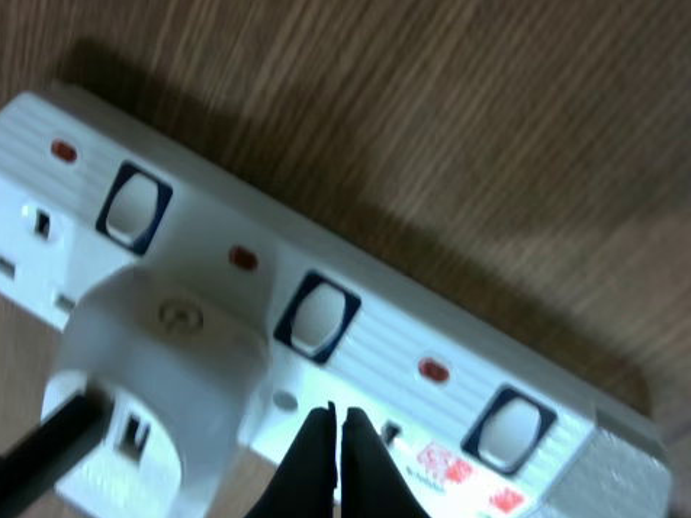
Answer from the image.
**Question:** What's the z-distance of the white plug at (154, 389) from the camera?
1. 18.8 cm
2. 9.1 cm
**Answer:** 2. 9.1 cm

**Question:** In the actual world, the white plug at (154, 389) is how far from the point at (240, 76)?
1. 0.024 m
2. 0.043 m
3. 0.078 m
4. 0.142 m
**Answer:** 3. 0.078 m

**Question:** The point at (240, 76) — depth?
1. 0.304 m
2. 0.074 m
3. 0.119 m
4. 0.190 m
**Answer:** 3. 0.119 m

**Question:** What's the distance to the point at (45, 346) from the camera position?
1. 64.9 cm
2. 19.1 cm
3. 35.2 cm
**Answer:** 2. 19.1 cm

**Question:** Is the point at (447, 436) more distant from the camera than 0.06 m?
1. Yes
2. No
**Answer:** 1. Yes

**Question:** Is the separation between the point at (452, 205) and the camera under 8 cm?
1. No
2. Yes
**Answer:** 1. No

